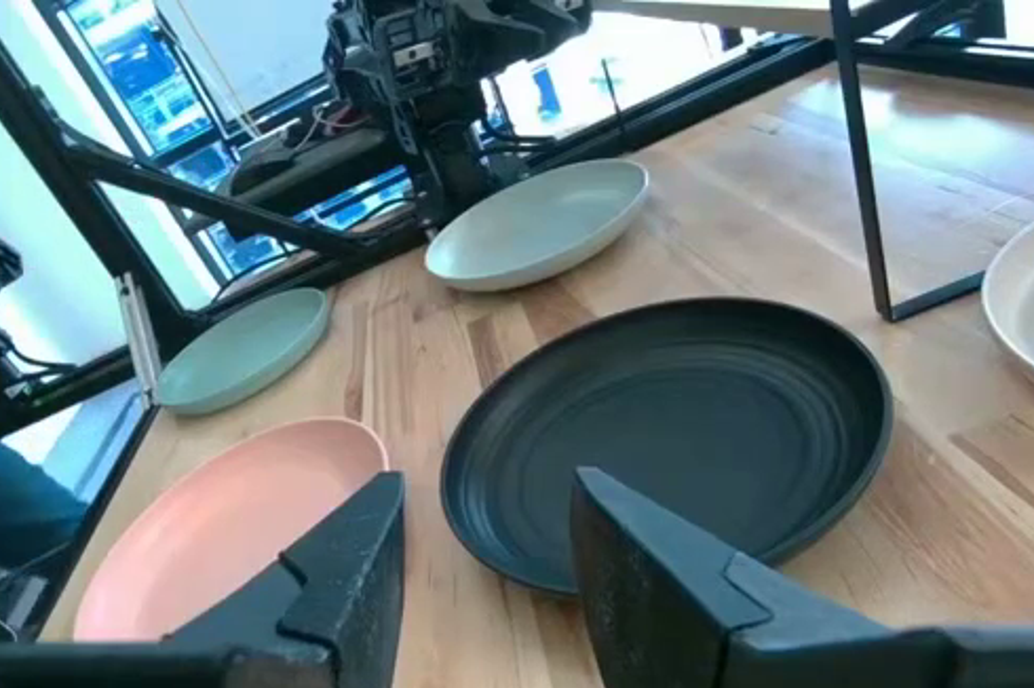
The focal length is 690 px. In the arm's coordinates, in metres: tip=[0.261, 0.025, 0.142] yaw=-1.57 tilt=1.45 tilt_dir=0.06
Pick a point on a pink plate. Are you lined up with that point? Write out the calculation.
Pink plate: at (216, 528)
Going straight down, the gripper lands: below the picture
Error right in the picture ≈ -0.230 m
Error up in the picture ≈ 0.261 m
Picture right, in the arm's axes = (cos(yaw), sin(yaw)) = (cos(-1.57), sin(-1.57)) = (0.001, -1.000)
Picture up, in the arm's axes = (-sin(yaw), cos(yaw)) = (1.000, 0.001)
Move = error right × picture right + error up × picture up = -0.230 × (0.001, -1.000) + 0.261 × (1.000, 0.001) = (0.261, 0.230) m
Target = tip + move = (0.261, 0.025) + (0.261, 0.230) = (0.522, 0.255) m
Distance to move = √(0.261² + 0.230²) = 0.348 m
Lined up (within 0.02 m)? 0.348 ≥ 0.02, so no
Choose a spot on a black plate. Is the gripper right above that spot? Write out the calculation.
Black plate: at (714, 397)
Going straight down, the gripper lands: below the picture
Error right in the picture ≈ 0.079 m
Error up in the picture ≈ 0.206 m
Picture right, in the arm's axes = (cos(yaw), sin(yaw)) = (cos(-1.57), sin(-1.57)) = (0.001, -1.000)
Picture up, in the arm's axes = (-sin(yaw), cos(yaw)) = (1.000, 0.001)
Move = error right × picture right + error up × picture up = 0.079 × (0.001, -1.000) + 0.206 × (1.000, 0.001) = (0.206, -0.079) m
Target = tip + move = (0.261, 0.025) + (0.206, -0.079) = (0.467, -0.054) m
Distance to move = √(0.206² + (-0.079)²) = 0.221 m
Lined up (within 0.02 m)? 0.221 ≥ 0.02, so no
